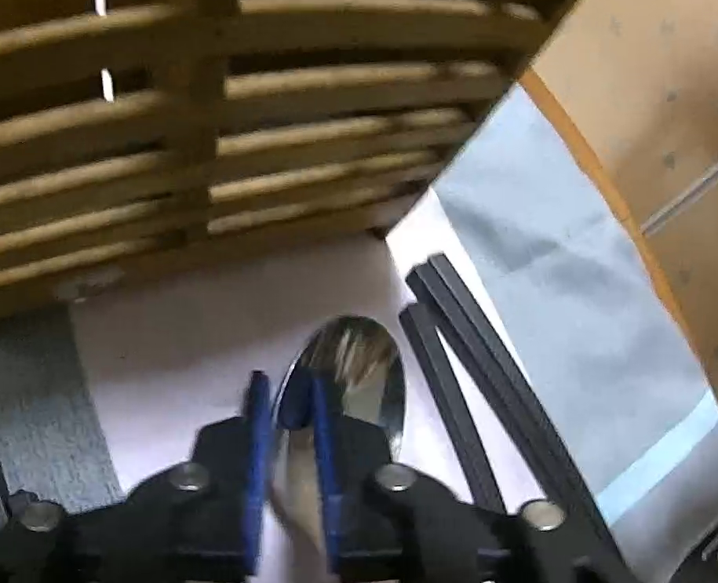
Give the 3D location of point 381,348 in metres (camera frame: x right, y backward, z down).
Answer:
(0.006, -0.133, 0.016)

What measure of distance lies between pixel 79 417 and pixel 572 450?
0.148 m

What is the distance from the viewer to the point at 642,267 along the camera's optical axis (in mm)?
188

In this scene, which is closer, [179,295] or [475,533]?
[475,533]

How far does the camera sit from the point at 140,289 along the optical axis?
0.121 m

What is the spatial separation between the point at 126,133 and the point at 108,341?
0.200ft

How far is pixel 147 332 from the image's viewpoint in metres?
0.117

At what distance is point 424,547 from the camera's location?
0.066 meters

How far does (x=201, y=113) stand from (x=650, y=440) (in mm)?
185

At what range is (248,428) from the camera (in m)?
0.097

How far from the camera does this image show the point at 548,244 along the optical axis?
0.173 meters

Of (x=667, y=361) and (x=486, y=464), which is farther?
(x=667, y=361)

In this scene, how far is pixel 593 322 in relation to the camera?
0.167 m

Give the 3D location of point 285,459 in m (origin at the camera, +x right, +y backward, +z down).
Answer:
(-0.018, -0.118, 0.043)

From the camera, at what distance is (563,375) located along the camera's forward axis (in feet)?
0.506

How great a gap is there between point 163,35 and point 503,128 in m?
0.165

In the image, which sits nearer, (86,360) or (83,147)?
(83,147)

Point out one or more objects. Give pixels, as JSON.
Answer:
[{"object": "wooden holder", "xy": [133, 78]}, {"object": "spoon", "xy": [360, 369]}]
